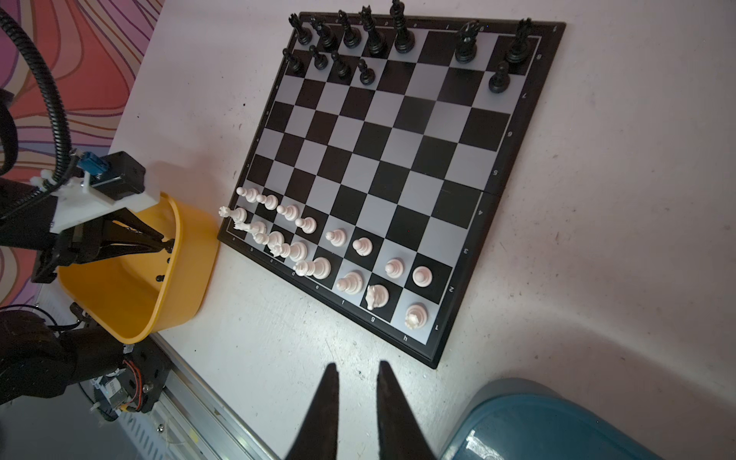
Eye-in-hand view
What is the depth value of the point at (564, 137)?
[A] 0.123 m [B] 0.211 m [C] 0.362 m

B

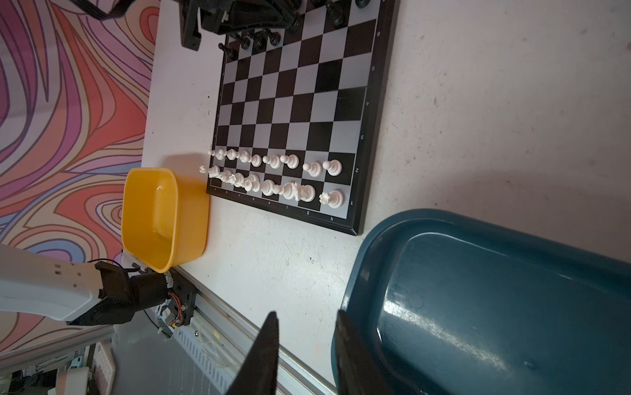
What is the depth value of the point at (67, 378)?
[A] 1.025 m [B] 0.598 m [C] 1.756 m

B

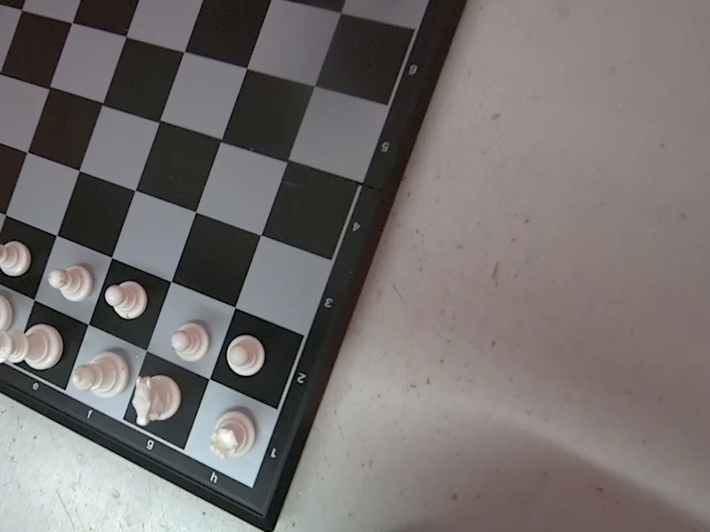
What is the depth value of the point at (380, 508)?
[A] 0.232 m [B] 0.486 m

A

